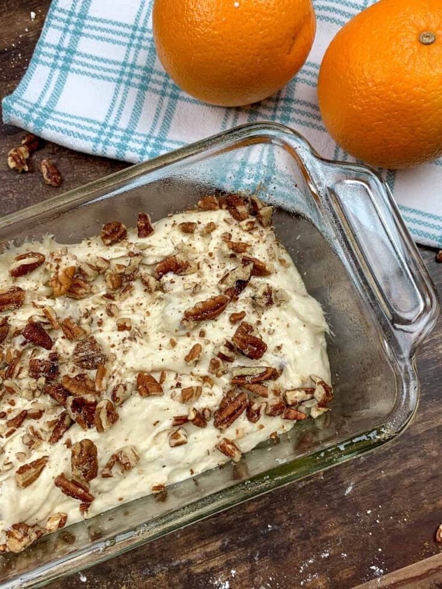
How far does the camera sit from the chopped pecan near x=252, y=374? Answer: 34.4cm
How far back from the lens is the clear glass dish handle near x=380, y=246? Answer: 35.1cm
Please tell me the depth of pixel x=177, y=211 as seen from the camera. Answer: 37.7cm
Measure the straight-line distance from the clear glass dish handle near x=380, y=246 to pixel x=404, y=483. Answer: 11.2cm
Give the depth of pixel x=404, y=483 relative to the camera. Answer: 38.2cm
